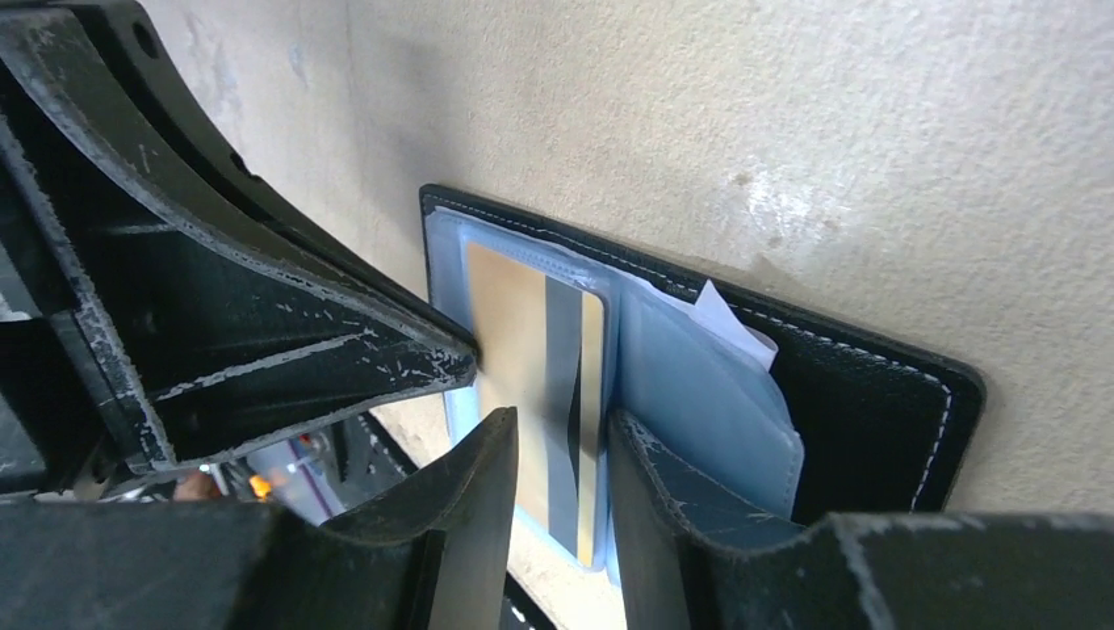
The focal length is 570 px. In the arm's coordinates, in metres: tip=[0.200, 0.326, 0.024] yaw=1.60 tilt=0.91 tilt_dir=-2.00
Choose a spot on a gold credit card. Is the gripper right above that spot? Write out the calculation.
Gold credit card: at (535, 315)
Spot straight below the gripper: (571, 418)
Offset right in the image ≈ -0.014 m
Offset up in the image ≈ 0.024 m
Image right, in the arm's axes = (cos(yaw), sin(yaw)) = (cos(1.60), sin(1.60)) = (-0.029, 1.000)
Image up, in the arm's axes = (-sin(yaw), cos(yaw)) = (-1.000, -0.029)
Move = offset right × image right + offset up × image up = -0.014 × (-0.029, 1.000) + 0.024 × (-1.000, -0.029) = (-0.024, -0.015) m
Goal = tip + move = (0.200, 0.326) + (-0.024, -0.015) = (0.176, 0.311) m
Length of the move = √((-0.024)² + (-0.015)²) = 0.028 m
Lined up (within 0.02 m)? 0.028 ≥ 0.02, so no
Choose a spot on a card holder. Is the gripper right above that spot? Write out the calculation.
Card holder: at (883, 400)
Spot straight below the gripper: (571, 418)
Offset right in the image ≈ 0.068 m
Offset up in the image ≈ 0.035 m
Image right, in the arm's axes = (cos(yaw), sin(yaw)) = (cos(1.60), sin(1.60)) = (-0.029, 1.000)
Image up, in the arm's axes = (-sin(yaw), cos(yaw)) = (-1.000, -0.029)
Move = offset right × image right + offset up × image up = 0.068 × (-0.029, 1.000) + 0.035 × (-1.000, -0.029) = (-0.037, 0.067) m
Goal = tip + move = (0.200, 0.326) + (-0.037, 0.067) = (0.163, 0.393) m
Length of the move = √((-0.037)² + 0.067²) = 0.077 m
Lined up (within 0.02 m)? 0.077 ≥ 0.02, so no
